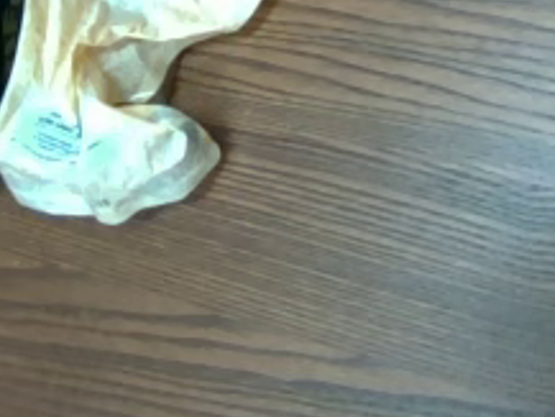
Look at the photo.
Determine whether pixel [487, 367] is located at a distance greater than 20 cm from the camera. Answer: yes
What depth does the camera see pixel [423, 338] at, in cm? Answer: It's 37.2 cm away.
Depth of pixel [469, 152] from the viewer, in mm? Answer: 359 mm or so.
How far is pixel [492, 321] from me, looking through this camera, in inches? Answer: Approximately 14.2 in.
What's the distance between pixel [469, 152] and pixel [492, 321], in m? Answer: About 0.072 m, straight-line.
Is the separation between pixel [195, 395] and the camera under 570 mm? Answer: yes
